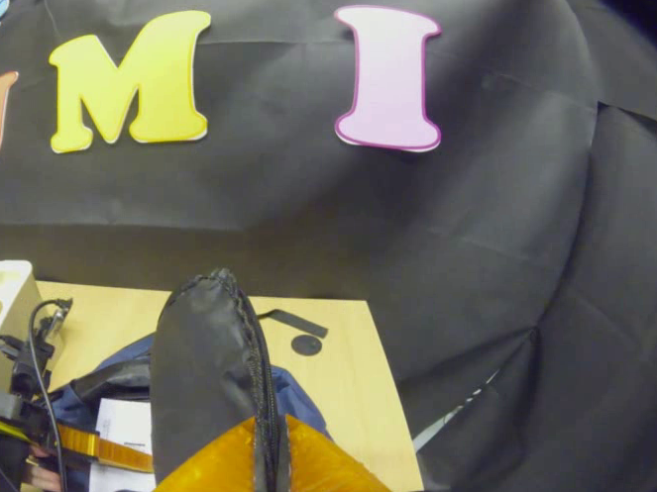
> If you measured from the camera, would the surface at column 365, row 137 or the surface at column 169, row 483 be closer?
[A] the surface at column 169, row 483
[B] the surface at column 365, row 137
A
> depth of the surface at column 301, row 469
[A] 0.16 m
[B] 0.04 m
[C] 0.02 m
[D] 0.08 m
D
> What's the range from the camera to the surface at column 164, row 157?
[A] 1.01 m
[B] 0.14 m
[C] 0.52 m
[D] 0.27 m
C
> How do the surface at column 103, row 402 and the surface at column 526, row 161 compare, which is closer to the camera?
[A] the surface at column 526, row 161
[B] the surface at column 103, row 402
B
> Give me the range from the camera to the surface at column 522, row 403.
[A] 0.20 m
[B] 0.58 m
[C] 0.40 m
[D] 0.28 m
B
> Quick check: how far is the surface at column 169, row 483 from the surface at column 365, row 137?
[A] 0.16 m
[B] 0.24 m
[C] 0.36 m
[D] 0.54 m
D
